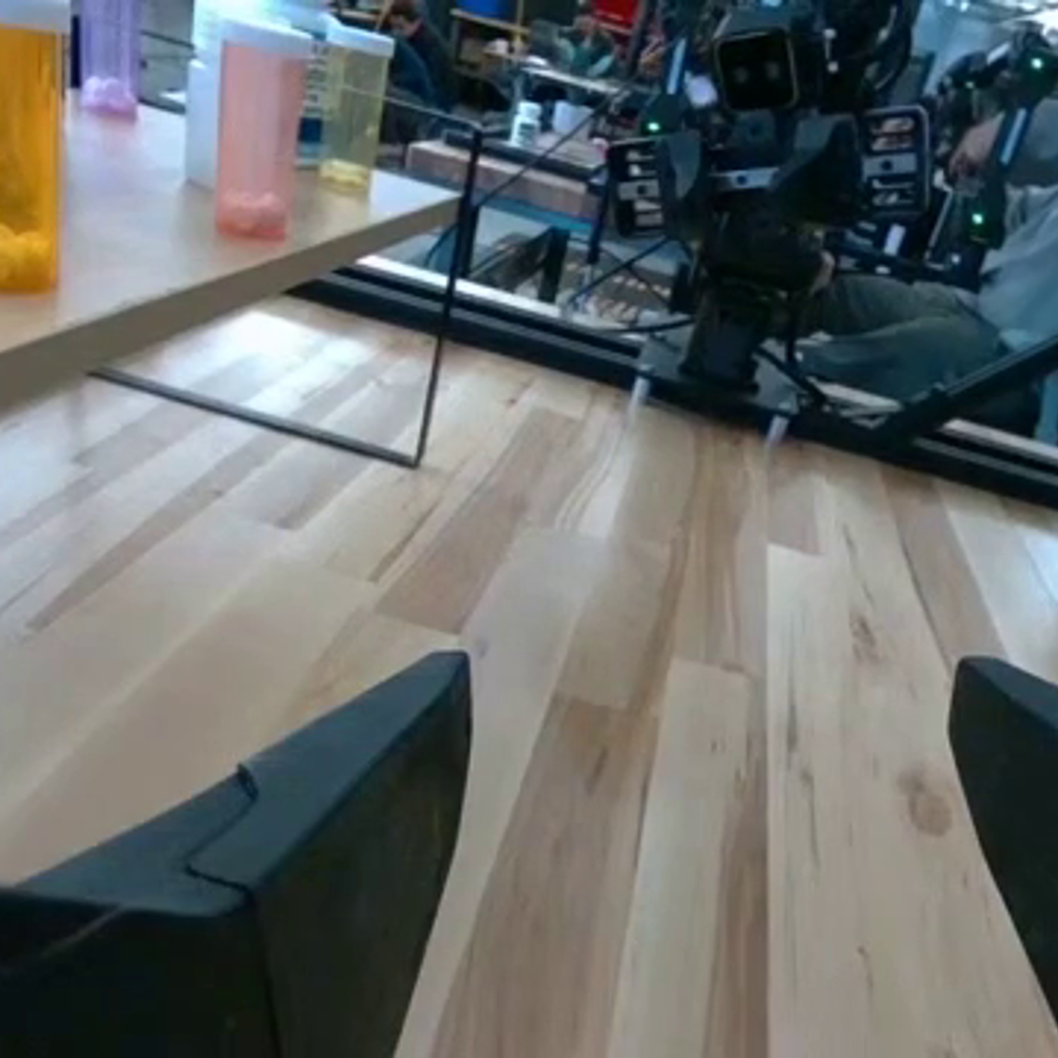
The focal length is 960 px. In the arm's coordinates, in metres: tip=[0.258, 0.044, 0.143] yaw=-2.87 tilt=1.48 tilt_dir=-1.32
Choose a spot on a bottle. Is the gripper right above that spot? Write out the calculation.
Bottle: at (1, 230)
Going straight down, the gripper lands: below the image
Error right in the image ≈ -0.158 m
Error up in the image ≈ 0.129 m
Image right, in the arm's axes = (cos(yaw), sin(yaw)) = (cos(-2.87), sin(-2.87)) = (-0.963, -0.268)
Image up, in the arm's axes = (-sin(yaw), cos(yaw)) = (0.268, -0.963)
Move = error right * image right + error up * image up = -0.158 * (-0.963, -0.268) + 0.129 * (0.268, -0.963) = (0.187, -0.082) m
New position = tip + move = (0.258, 0.044) + (0.187, -0.082) = (0.445, -0.038) m
Length of the move = sqrt(0.187^2 + (-0.082)^2) = 0.204 m
Lined up (within 0.02 m)? 0.204 >= 0.02, so no
